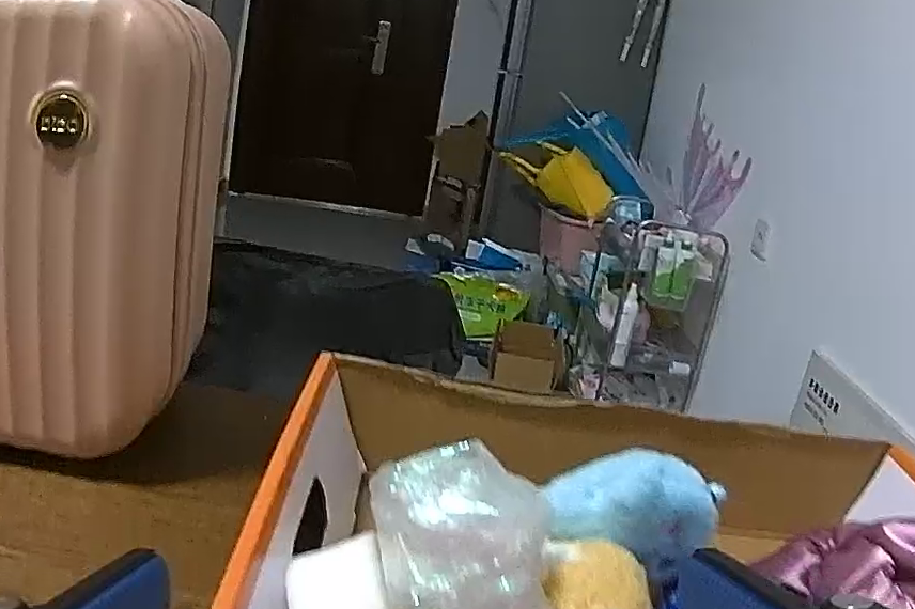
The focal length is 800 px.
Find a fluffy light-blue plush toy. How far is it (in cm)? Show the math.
Location: (647, 502)
Edges: (617, 543), (652, 451)
Size in pixels = √((652 - 617)² + (543 - 451)²) = 98 px
True size ≈ 3.8 cm
Distance = focal length · true size / size in pixels = 800 · 3.8 / 98 = 31.0 cm
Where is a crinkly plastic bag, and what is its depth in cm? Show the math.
Location: (463, 526)
Edges: (381, 555), (548, 528)
Size in pixels = √((548 - 381)² + (555 - 528)²) = 169 px
True size ≈ 5.3 cm
Distance = focal length · true size / size in pixels = 800 · 5.3 / 169 = 25.1 cm
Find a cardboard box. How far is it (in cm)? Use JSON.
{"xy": [528, 357], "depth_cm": 208.9}
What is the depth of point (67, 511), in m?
0.350
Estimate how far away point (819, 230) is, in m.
1.452
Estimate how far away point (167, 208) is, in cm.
35.6
